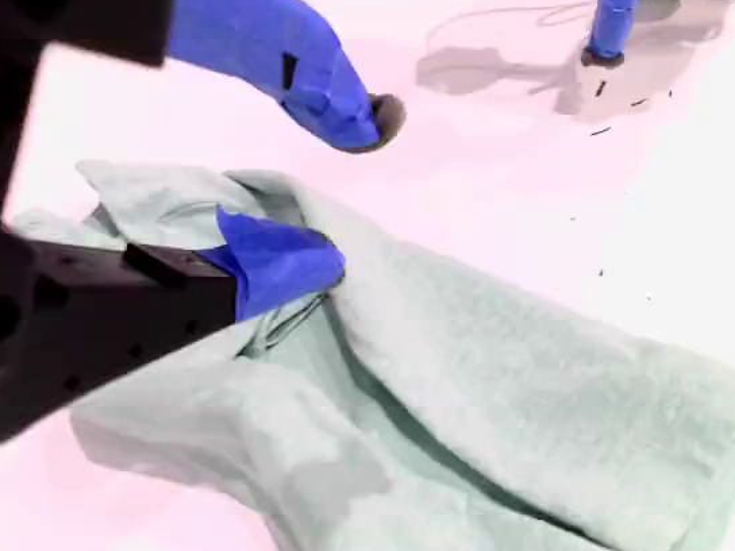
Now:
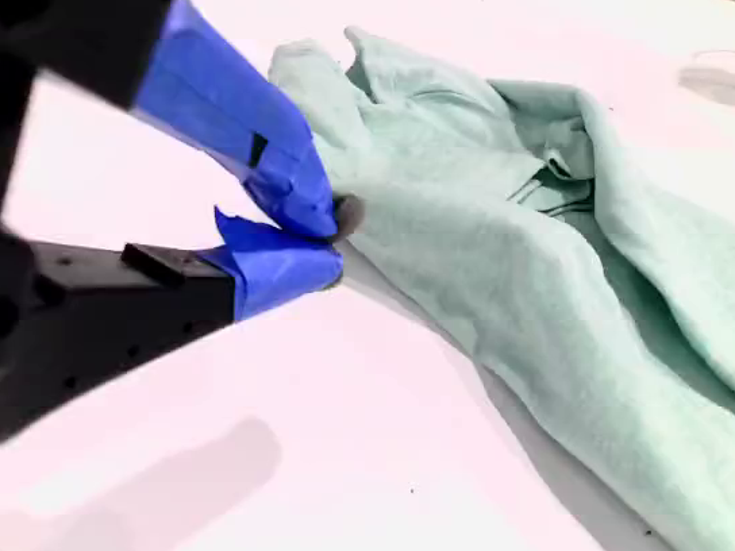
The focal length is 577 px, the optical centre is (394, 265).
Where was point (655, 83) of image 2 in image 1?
[395, 86]
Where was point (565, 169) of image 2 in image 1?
hidden
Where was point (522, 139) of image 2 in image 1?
hidden
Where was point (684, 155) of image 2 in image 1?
[422, 174]
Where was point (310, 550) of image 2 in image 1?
out of view
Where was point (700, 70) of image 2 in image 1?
[434, 55]
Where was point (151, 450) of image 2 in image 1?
out of view
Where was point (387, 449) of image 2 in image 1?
out of view
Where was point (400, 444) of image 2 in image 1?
out of view
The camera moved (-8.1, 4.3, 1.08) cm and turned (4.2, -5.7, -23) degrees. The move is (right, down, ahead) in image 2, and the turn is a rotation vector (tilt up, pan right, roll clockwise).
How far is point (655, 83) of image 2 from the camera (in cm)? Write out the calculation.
In image 1: (395, 86)
Lens distortion: too large to triangulate
Depth by eye ~ 36.8 cm
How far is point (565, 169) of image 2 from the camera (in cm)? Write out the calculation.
In image 1: hidden, so can't triangulate
Depth by eye ~ 21.6 cm
